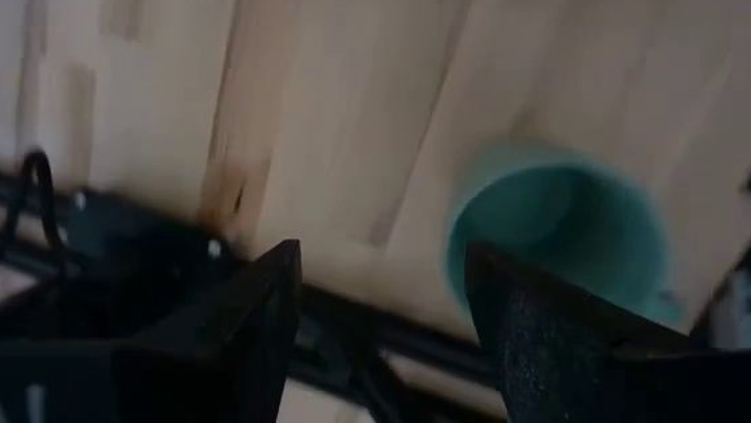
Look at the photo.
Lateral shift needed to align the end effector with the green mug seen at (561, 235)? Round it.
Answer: 0.12 metres to the right
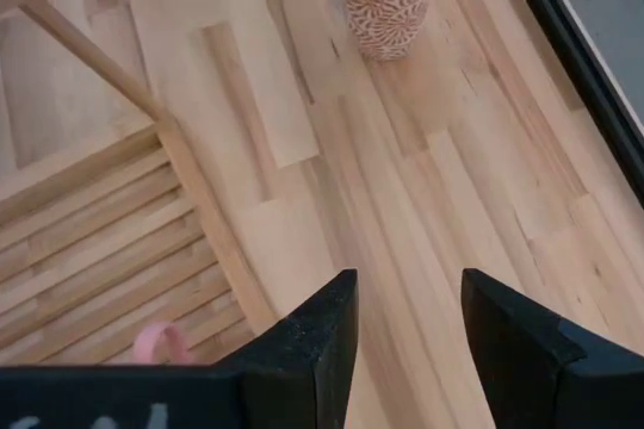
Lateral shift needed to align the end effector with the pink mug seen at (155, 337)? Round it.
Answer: 0.15 metres to the left
